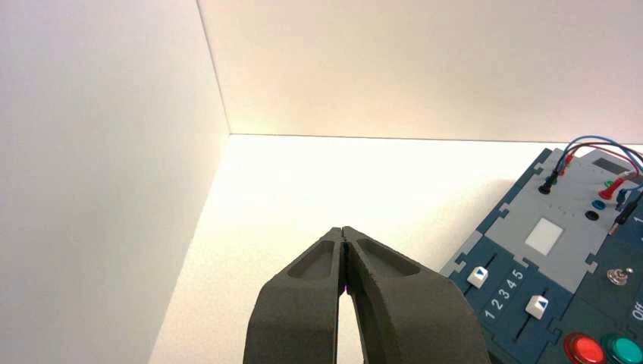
### How much distance separates the camera from the box @ 562,265 in cm? Number only.
34.5

### the depth at the surface at 247,152 in cm? Number only.
59.1

### 100 centimetres — is the surface at 311,177 closer than that to the camera? Answer yes or no.
yes

### Which of these is closer to the viewer: the surface at 81,277 or the surface at 133,216?
surface at 81,277

### Who's farther from the camera here, the surface at 63,31 or the surface at 334,59?
surface at 334,59

### Checking: how far is the surface at 291,142 from my camera right now in cm? Number only.
60.7

### Using depth, how far is the surface at 247,152 from the box @ 562,265 in cm? Number only.
48.1

